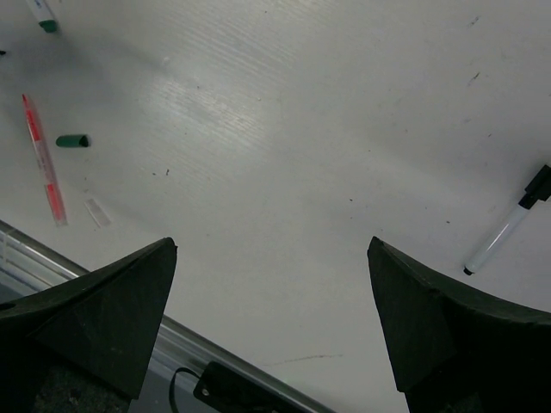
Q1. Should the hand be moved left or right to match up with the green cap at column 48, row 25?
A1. left

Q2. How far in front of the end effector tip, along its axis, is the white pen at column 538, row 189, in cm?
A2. ~8.6 cm

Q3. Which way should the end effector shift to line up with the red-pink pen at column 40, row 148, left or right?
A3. left

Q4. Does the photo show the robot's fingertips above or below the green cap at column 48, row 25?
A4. below

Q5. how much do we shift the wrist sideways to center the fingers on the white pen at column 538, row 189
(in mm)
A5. right by 192 mm

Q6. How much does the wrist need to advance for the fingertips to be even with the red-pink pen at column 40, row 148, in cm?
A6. ~19.0 cm

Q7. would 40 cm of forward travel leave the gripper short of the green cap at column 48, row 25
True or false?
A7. false

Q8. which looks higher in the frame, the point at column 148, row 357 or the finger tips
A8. the finger tips

